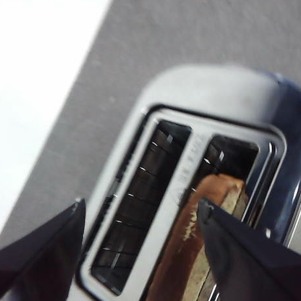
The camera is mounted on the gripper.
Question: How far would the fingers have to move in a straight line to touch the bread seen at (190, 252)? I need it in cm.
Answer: 4.7

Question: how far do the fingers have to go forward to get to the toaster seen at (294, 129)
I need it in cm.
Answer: 8.6

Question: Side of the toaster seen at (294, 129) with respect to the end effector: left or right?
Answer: right

